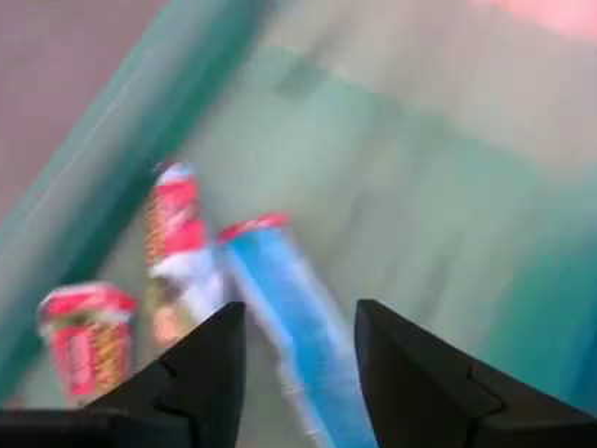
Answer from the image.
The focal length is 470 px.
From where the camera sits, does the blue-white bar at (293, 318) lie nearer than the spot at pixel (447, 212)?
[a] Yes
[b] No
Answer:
a
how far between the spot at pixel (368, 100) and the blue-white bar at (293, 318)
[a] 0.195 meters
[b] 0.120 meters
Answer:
b
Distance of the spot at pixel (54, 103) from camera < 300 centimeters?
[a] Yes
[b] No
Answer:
a
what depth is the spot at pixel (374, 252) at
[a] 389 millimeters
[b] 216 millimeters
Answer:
b
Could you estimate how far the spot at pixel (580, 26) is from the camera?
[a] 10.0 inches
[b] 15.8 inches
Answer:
a
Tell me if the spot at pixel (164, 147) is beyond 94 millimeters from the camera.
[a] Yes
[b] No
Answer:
a
